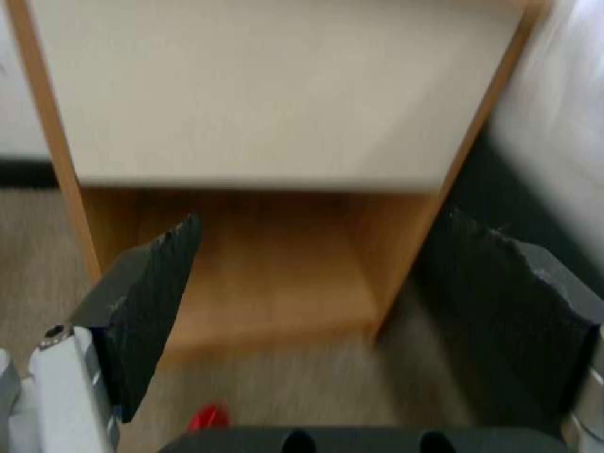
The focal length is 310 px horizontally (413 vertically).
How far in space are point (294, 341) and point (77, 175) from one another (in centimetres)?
35.2

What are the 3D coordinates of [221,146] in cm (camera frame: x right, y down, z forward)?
(-6.8, -5.1, 25.6)

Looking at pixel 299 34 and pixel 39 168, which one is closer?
pixel 299 34

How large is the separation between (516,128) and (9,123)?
2.429ft

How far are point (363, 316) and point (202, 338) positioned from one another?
9.99 inches

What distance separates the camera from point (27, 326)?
1.502 feet

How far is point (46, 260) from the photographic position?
52.4 centimetres

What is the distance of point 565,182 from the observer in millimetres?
237

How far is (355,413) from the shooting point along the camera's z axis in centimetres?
49.0

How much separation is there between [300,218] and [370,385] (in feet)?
0.826

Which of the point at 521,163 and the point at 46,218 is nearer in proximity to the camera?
the point at 521,163

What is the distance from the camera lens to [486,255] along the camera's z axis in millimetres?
103

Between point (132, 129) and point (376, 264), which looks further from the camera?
point (376, 264)

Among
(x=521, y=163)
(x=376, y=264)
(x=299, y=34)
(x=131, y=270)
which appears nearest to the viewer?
(x=131, y=270)

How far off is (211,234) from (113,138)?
0.980 ft

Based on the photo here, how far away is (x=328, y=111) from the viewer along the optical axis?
0.848 ft

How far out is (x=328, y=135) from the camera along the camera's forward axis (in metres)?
0.274

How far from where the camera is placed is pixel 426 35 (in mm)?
237

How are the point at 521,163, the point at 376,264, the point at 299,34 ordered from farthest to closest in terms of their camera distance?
the point at 376,264, the point at 521,163, the point at 299,34

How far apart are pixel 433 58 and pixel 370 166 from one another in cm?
9.1

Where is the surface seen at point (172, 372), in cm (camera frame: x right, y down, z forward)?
(-19.7, 16.4, 45.9)

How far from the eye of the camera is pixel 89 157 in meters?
0.236

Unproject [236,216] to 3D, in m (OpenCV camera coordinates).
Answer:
(-0.120, -0.015, 0.552)
